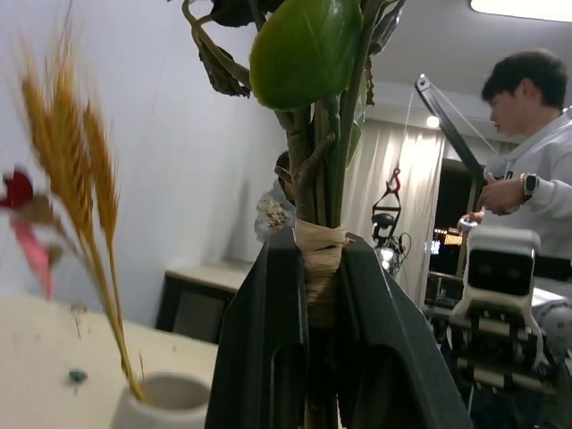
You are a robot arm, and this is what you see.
Tell me the distance from the viewpoint to point 530,239.
1. 12.9 cm 2. 24.1 cm
2
Estimate depth: point 283,114.
1. 7.2 cm 2. 3.4 cm
1
how far is point 356,325 from point 529,54 in real life
1. 81.6 cm 2. 271.3 cm 3. 121.8 cm 4. 181.8 cm
3
From where this photo was taken, how far away is point 356,325?
1. 6.1 cm 2. 3.9 cm
1
Point 529,54 is how far from the camera?
1. 47.4 cm 2. 197.5 cm 3. 23.2 cm 4. 96.7 cm
4
How far is point 273,256 from where the picture was taken?
1. 7.2 cm 2. 13.5 cm
1
